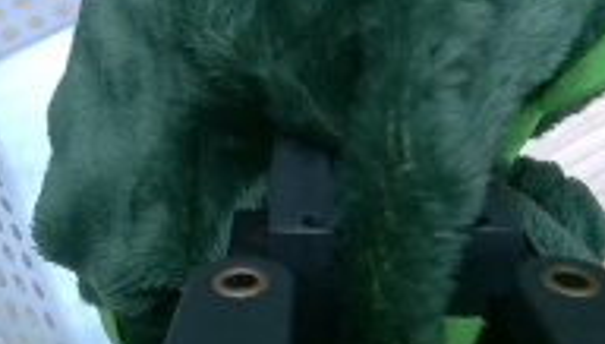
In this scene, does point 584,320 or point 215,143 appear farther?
point 215,143

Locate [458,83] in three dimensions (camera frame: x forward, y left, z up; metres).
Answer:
(0.070, -0.016, 0.009)

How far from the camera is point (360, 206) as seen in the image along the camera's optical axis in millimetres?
78

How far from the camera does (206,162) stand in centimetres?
11.7

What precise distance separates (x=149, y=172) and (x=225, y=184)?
0.51 inches

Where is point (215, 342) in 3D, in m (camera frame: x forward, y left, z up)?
(0.065, 0.008, -0.016)

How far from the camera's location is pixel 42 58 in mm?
337

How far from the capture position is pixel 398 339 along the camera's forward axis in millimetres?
74

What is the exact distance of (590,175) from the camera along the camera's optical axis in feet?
1.00

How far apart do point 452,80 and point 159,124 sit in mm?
60

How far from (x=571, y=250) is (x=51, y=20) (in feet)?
0.98

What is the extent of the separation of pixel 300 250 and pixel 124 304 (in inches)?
2.09

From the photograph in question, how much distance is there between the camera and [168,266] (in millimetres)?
114

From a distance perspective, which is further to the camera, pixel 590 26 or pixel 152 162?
pixel 152 162

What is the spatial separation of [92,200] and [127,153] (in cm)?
1.2

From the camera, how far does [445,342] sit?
2.93 inches

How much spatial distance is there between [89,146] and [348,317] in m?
0.07

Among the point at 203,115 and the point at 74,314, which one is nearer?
the point at 203,115

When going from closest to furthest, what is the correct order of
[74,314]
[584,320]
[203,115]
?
[584,320] < [203,115] < [74,314]

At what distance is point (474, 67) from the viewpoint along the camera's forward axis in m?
0.07

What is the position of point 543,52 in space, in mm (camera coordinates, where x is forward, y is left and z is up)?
(75, -27, 13)

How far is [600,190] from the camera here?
0.30 metres

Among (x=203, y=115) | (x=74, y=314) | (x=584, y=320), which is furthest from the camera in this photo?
(x=74, y=314)
